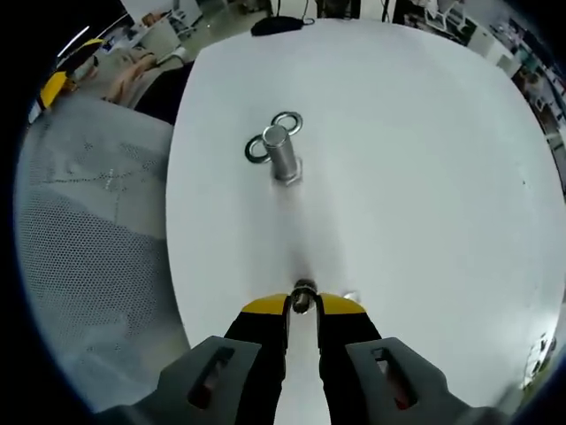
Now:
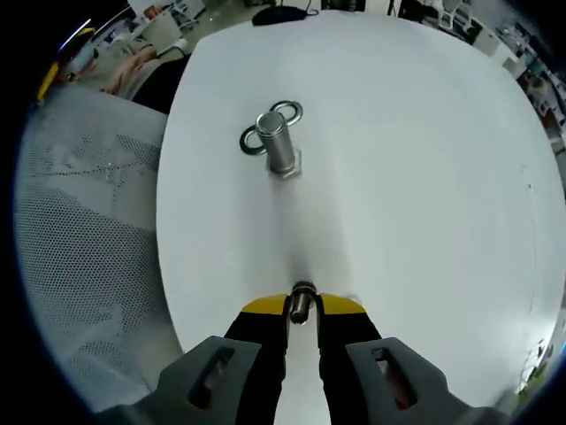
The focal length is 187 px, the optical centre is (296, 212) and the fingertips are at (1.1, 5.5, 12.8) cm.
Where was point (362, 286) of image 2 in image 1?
[361, 286]
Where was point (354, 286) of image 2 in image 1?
[354, 286]
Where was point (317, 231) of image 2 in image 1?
[317, 231]
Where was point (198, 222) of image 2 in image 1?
[207, 226]
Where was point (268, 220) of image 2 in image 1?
[273, 223]
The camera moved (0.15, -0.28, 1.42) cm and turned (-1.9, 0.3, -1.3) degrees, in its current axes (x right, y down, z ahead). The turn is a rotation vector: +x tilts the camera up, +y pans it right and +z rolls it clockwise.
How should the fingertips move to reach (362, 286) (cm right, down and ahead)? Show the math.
In image 1: (361, 286)
Lens distortion: small
Corrected for the turn = (361, 286) rotated by (1.9, -0.3, 1.3) degrees = (357, 280)
Shift in y = 280 - 286 = -6 px, too small to triangulate
Depth ~ 13.6 cm
Right of the camera ~ 5.3 cm
Down from the camera ~ 6.0 cm
Offset = (right, down, depth) - fingertips = (5.3, 6.0, 13.6) - (1.1, 5.5, 12.8) = (4.2, 0.5, 0.8) cm
Between the fingers? maybe
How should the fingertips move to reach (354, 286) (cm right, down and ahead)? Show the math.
In image 1: (354, 286)
Lens distortion: small
Corrected for the turn = (354, 286) rotated by (1.9, -0.3, 1.3) degrees = (351, 280)
Shift in y = 280 - 286 = -6 px, too small to triangulate
Depth ~ 13.7 cm
Right of the camera ~ 4.7 cm
Down from the camera ~ 5.9 cm
Offset = (right, down, depth) - fingertips = (4.7, 5.9, 13.7) - (1.1, 5.5, 12.8) = (3.6, 0.4, 0.9) cm
Between the fingers? maybe
